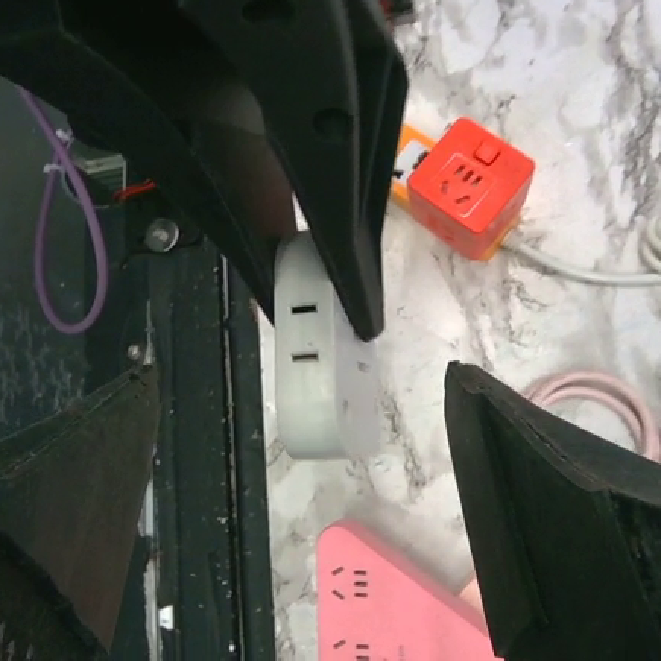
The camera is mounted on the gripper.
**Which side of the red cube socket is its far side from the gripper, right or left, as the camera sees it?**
right

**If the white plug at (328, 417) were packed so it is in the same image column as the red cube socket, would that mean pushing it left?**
no

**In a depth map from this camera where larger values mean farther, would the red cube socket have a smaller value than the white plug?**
no

